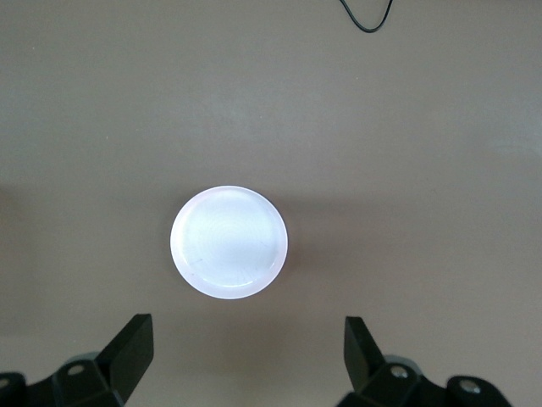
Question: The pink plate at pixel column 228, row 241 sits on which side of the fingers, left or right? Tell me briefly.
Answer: Left, no doubt.

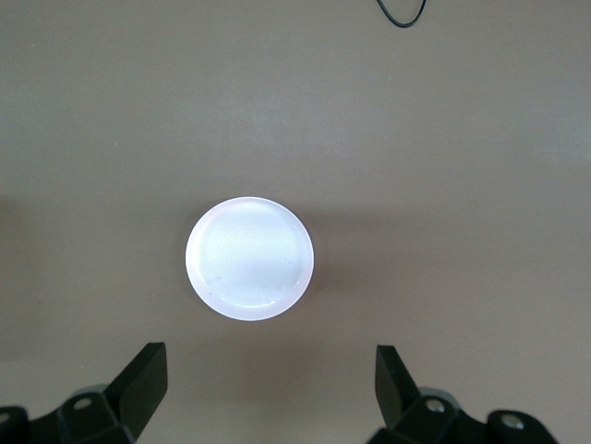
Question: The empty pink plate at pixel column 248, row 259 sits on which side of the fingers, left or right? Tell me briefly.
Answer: Left, no doubt.

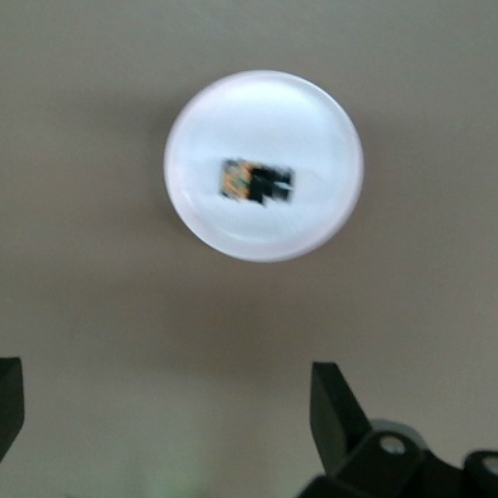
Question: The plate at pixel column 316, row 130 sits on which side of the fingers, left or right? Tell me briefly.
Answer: Right, no doubt.

